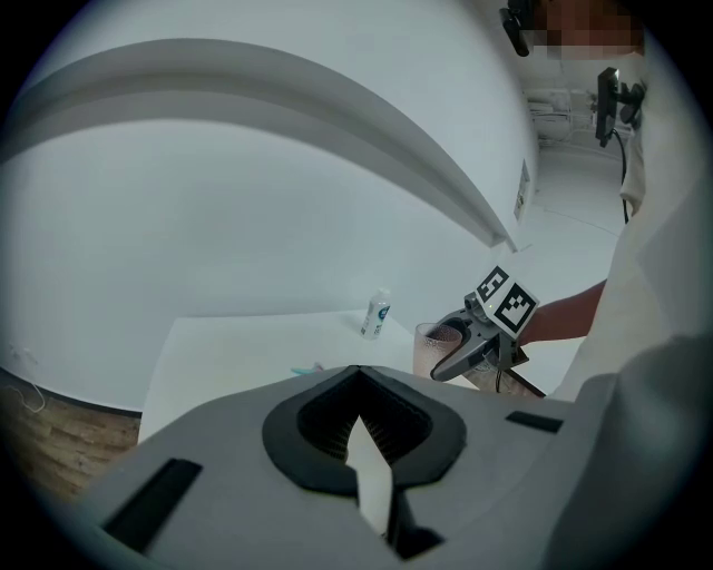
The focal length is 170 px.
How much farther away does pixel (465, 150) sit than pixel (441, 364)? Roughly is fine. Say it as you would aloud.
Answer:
Thirteen inches
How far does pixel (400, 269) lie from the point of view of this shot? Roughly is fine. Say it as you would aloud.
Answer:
Thirty-three inches
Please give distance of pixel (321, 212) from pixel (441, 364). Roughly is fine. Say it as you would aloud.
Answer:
Twenty-one inches
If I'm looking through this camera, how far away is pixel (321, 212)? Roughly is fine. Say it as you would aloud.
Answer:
Twenty-one inches
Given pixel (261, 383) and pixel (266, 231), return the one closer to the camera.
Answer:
Pixel (261, 383)
